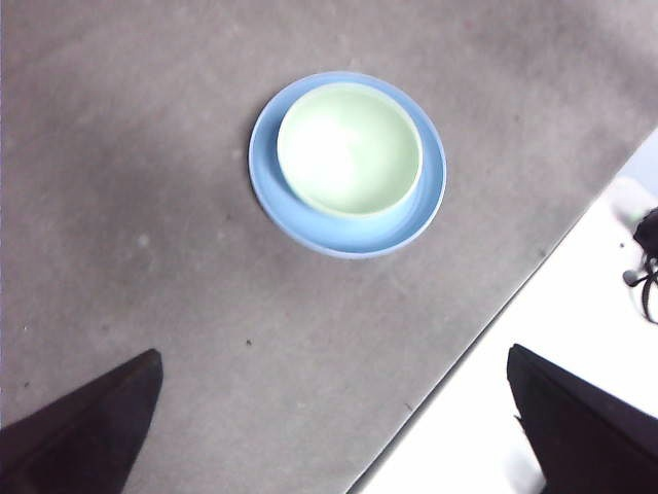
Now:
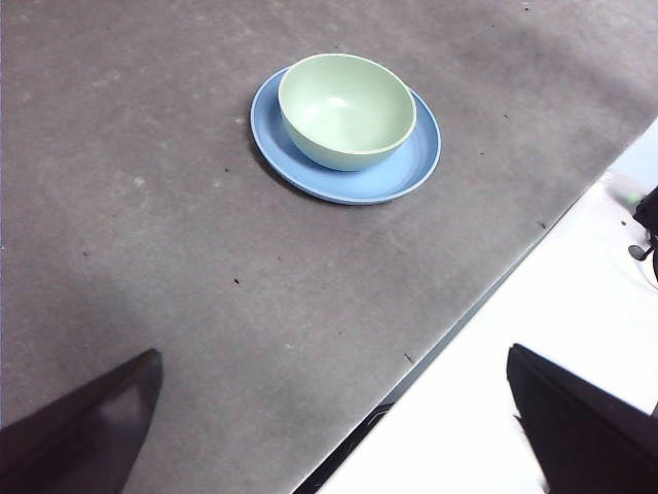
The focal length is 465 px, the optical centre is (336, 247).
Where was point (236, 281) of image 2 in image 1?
[249, 342]
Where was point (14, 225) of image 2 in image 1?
[32, 302]
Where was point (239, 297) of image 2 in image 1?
[252, 359]
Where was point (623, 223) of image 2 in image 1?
[622, 246]
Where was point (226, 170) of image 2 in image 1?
[229, 217]
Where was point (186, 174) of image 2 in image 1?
[189, 226]
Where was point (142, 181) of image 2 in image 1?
[146, 240]
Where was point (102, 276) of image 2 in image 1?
[123, 349]
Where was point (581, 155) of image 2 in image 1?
[590, 163]
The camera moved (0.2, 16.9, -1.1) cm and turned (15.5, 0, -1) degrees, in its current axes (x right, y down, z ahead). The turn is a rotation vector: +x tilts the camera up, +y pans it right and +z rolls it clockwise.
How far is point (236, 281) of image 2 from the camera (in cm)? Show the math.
Match in image 1: (249, 342)
Lens distortion: small
Without the rotation = (249, 342) rotated by (-15.5, 0, 1) degrees = (237, 483)
Disparity in y = 483 - 281 = 202 px
Pixels from centre = 483 - 247 = 236 px
Depth = (focal length * move down - pixels from centre * move ahead) / disparity = (465 * 16.9 - 236 * (-1.1)) / 202 = (7858.5 - (-259.6)) / 202 = 8118.1 / 202 = 40.2 cm
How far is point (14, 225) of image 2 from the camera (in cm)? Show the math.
Match in image 1: (32, 302)
Lens distortion: small
Without the rotation = (32, 302) rotated by (-15.5, 0, 1) degrees = (8, 431)
Disparity in y = 431 - 225 = 206 px
Pixels from centre = 431 - 247 = 184 px
Depth = (focal length * move down - pixels from centre * move ahead) / disparity = (465 * 16.9 - 184 * (-1.1)) / 206 = (7858.5 - (-202.4)) / 206 = 8060.9 / 206 = 39.1 cm
